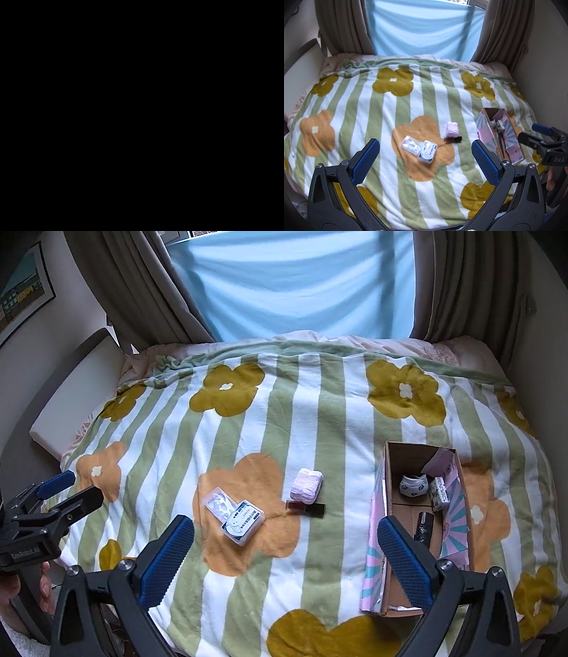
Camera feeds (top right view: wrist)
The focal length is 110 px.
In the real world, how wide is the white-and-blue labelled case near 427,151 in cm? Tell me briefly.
Around 6.3 cm across.

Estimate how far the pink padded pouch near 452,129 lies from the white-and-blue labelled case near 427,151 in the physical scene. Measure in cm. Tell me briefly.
My estimate is 15.4 cm.

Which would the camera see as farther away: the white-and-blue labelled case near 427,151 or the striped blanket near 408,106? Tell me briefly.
The striped blanket is the farther one.

